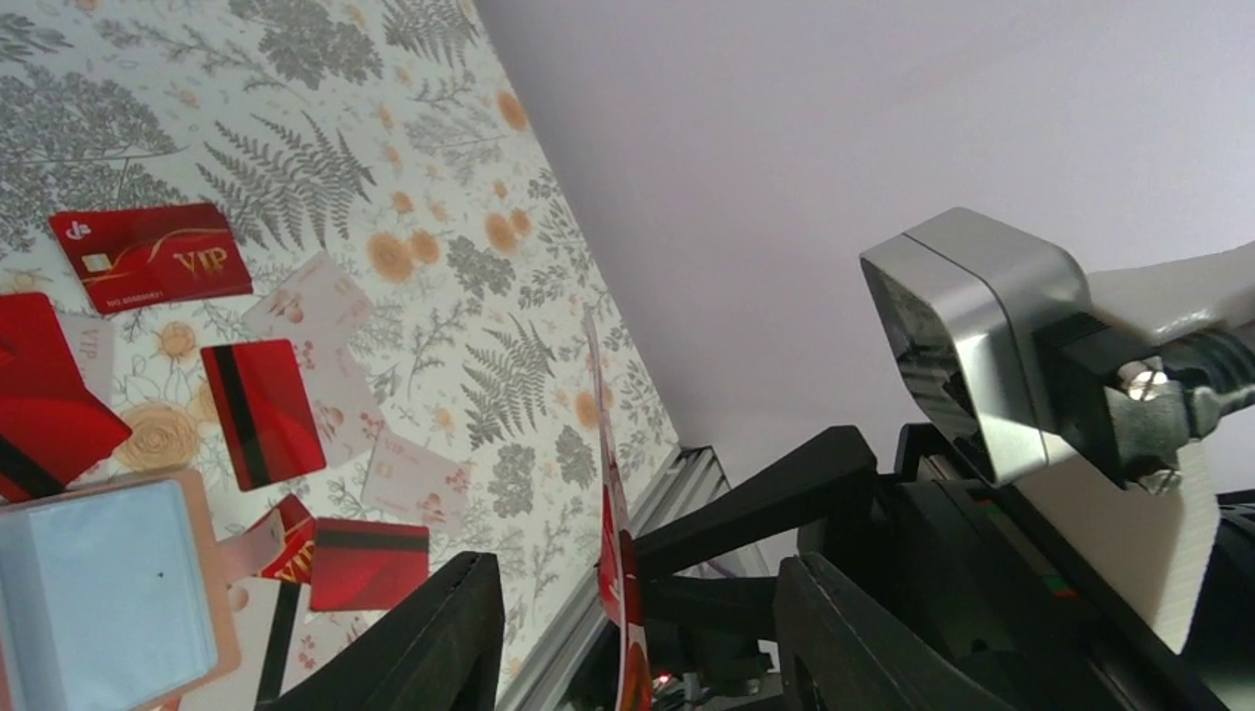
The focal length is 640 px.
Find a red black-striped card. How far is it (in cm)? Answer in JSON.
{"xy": [250, 369], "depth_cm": 37.7}
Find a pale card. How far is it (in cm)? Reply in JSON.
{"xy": [416, 488], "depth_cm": 45.1}
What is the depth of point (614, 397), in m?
0.708
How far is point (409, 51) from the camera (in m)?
0.590
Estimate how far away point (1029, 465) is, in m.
0.112
